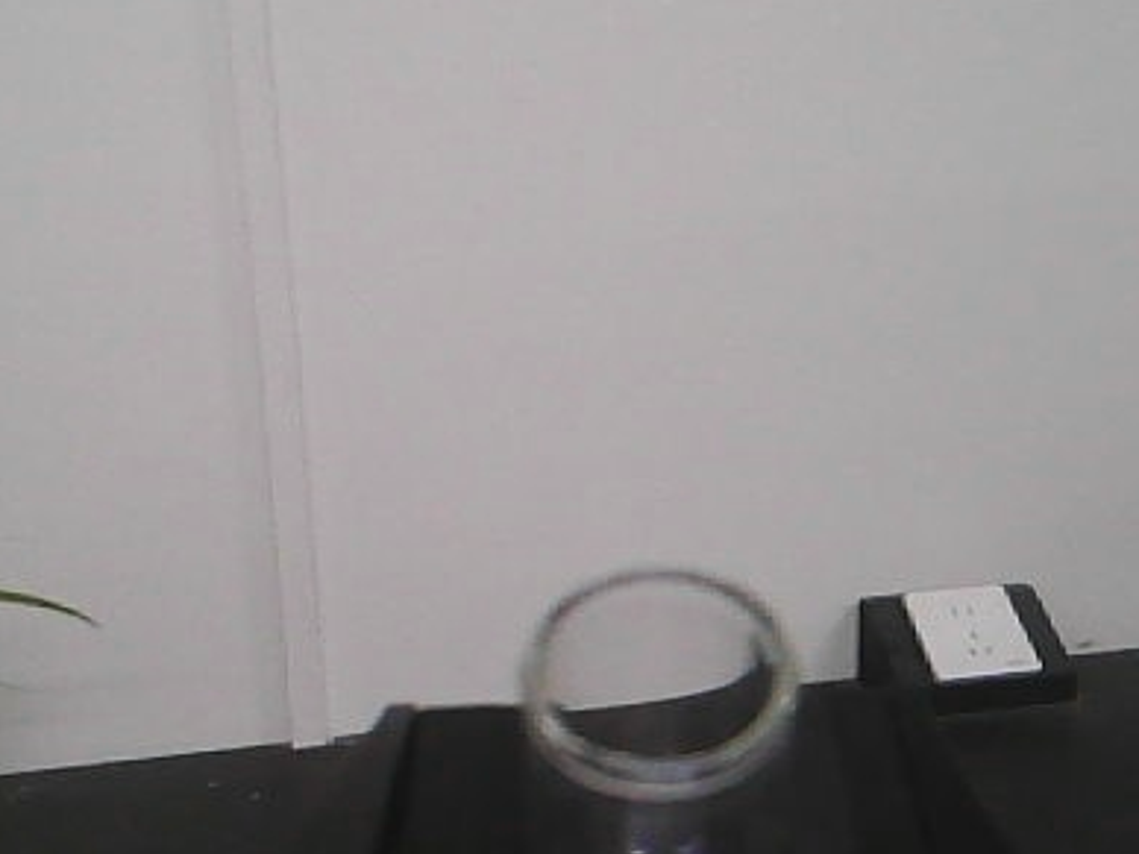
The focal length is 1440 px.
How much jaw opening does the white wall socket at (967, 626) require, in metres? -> Around 0.082 m, I'd say.
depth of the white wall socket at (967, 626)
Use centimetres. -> It's 112.0 cm away.
